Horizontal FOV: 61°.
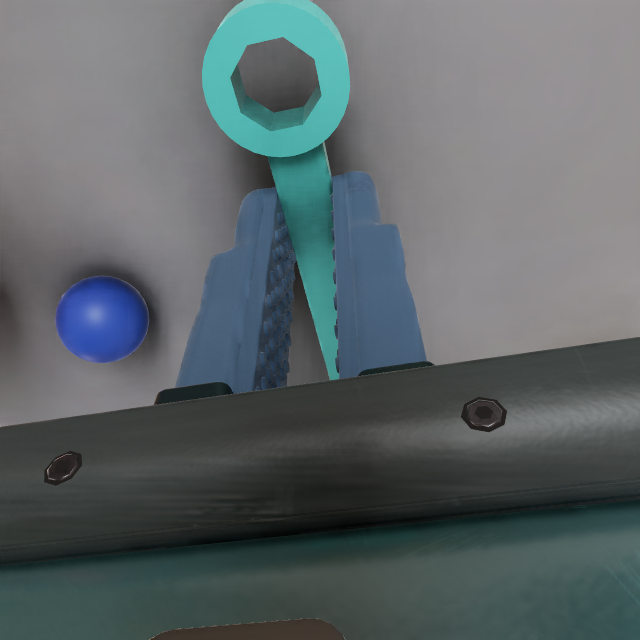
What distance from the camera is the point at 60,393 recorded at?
23.0cm

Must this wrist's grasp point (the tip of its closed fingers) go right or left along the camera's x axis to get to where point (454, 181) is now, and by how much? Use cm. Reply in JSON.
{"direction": "right", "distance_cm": 4.3}

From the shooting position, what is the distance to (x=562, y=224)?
17.7 cm

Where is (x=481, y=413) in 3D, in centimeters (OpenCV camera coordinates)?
(1.8, 1.0, 6.0)

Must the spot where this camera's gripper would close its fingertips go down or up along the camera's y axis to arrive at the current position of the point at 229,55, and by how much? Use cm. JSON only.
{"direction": "up", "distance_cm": 2.6}

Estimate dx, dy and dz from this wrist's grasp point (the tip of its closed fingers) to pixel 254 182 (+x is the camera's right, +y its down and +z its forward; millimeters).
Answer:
(-18, -13, 18)

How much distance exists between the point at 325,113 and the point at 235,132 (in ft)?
0.069

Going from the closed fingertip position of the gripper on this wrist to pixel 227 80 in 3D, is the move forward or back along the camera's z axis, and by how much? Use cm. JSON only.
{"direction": "back", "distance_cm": 3.3}

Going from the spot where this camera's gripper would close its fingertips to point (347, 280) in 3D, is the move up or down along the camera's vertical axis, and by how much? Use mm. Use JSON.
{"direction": "down", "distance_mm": 22}

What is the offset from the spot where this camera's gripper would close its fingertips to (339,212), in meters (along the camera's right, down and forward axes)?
(0.006, 0.004, -0.023)

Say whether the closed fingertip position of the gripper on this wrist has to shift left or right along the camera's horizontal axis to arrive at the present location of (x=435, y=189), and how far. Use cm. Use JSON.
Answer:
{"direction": "right", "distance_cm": 3.8}

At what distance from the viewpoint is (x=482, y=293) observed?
196 millimetres

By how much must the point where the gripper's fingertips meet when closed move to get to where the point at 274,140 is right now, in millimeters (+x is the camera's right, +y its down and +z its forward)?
(-9, -12, -24)

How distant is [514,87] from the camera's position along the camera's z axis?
0.491 ft

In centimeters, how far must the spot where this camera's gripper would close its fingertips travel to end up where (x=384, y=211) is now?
3.4

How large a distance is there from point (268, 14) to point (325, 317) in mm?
84

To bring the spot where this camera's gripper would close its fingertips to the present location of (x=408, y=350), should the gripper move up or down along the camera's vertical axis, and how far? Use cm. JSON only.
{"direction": "down", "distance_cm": 3.4}

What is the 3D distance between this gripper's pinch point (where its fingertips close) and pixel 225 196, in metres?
0.036

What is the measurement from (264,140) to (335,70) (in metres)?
0.022

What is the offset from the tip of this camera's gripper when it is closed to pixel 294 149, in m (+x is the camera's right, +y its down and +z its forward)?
(-0.004, -0.010, -0.023)
